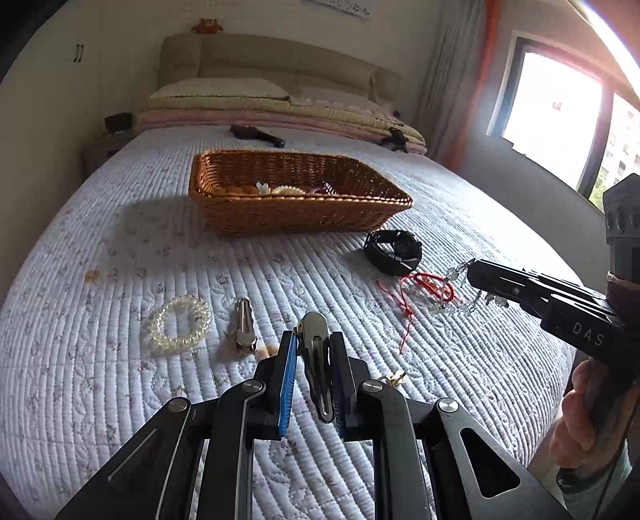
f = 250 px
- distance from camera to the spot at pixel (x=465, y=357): 21 centimeters.
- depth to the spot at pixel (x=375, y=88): 156 centimeters.
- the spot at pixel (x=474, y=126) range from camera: 149 centimeters.
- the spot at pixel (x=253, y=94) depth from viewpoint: 93 centimeters.
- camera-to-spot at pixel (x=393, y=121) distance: 127 centimeters.
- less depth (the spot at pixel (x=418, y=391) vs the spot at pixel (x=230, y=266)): The spot at pixel (x=418, y=391).
